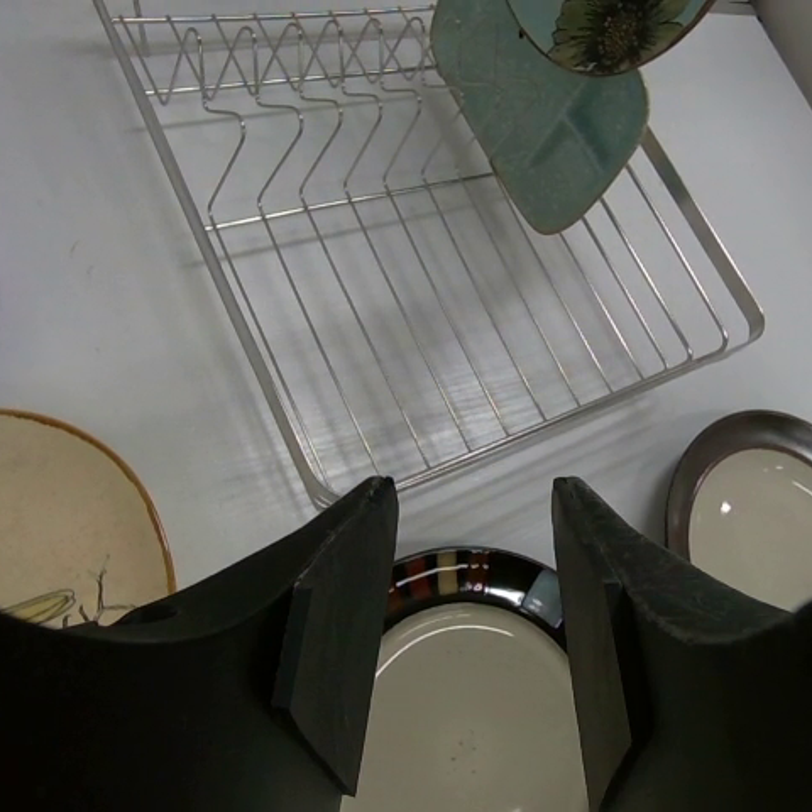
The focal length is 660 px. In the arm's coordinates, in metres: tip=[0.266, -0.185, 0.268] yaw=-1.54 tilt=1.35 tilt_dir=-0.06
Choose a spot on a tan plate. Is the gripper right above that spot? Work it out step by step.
Tan plate: pixel (34, 508)
Spot straight below the gripper: (329, 630)
Error right in the image: about -0.153 m
Error up in the image: about 0.052 m
Image right, in the arm's axes = (cos(yaw), sin(yaw)) = (cos(-1.54), sin(-1.54)) = (0.031, -1.000)
Image up, in the arm's axes = (-sin(yaw), cos(yaw)) = (1.000, 0.031)
Move = error right * image right + error up * image up = -0.153 * (0.031, -1.000) + 0.052 * (1.000, 0.031) = (0.047, 0.155) m
Target = tip + move = (0.266, -0.185) + (0.047, 0.155) = (0.313, -0.030) m
Length of the move = sqrt(0.047^2 + 0.155^2) = 0.162 m
Lined up (within 0.02 m)? 0.162 >= 0.02, so no
